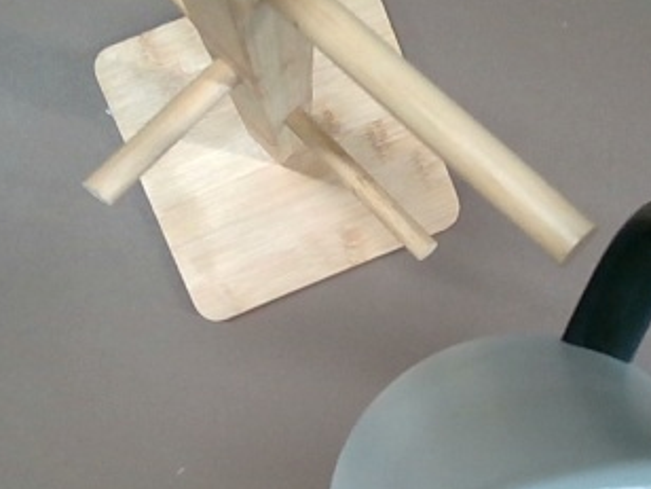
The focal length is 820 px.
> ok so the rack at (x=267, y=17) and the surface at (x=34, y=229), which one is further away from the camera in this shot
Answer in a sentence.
When the rack at (x=267, y=17) and the surface at (x=34, y=229) are compared by camera distance, the farther is the surface at (x=34, y=229).
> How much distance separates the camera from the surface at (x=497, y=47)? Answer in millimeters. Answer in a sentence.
The surface at (x=497, y=47) appears at a camera distance of 481 millimeters.
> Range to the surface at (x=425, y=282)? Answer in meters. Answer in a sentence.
The surface at (x=425, y=282) appears at a camera distance of 0.48 meters.
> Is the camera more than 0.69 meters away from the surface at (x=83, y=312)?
no
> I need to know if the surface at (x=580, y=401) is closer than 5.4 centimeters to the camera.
no
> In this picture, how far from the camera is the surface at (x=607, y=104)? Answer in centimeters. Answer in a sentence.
The depth of the surface at (x=607, y=104) is 48 centimeters.
